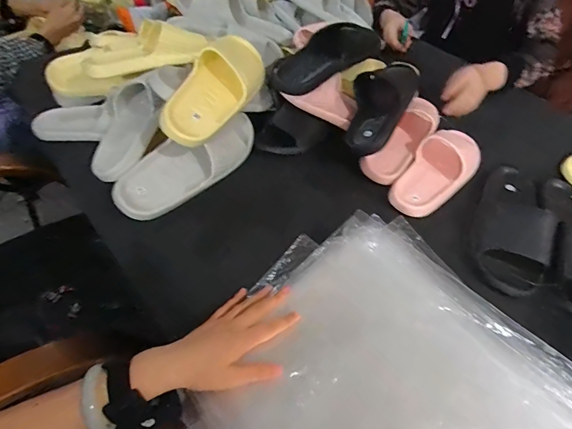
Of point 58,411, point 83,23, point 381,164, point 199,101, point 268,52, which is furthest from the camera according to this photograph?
point 83,23

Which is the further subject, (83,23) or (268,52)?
(83,23)

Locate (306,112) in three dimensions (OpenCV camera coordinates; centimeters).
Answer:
(4.3, -20.2, 72.1)

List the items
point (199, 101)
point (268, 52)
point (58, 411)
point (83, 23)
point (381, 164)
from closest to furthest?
1. point (58, 411)
2. point (199, 101)
3. point (381, 164)
4. point (268, 52)
5. point (83, 23)

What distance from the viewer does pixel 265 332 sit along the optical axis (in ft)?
1.475

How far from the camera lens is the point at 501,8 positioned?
953 mm

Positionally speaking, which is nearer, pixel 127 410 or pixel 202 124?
pixel 127 410

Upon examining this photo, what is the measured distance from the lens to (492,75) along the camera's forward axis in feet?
2.462

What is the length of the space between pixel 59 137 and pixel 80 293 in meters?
0.428

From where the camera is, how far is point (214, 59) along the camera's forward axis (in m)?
0.592

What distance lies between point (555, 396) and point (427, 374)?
0.442ft

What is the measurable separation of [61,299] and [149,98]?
0.621 metres

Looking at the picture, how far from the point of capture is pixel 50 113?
0.764 metres

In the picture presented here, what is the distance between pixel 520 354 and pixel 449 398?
3.95 inches

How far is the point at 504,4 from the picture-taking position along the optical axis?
0.944 m

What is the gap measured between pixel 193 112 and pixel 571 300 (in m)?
0.624

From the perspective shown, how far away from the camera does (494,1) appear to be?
3.170ft

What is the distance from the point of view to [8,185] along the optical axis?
1178mm

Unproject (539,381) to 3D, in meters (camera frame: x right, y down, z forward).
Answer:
(0.283, 0.186, 0.384)

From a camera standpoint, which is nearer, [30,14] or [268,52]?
[268,52]

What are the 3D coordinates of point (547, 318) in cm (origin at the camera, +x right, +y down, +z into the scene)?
(36.1, 14.4, 47.3)

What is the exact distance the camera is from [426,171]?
661 millimetres

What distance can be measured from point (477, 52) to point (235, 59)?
2.587ft
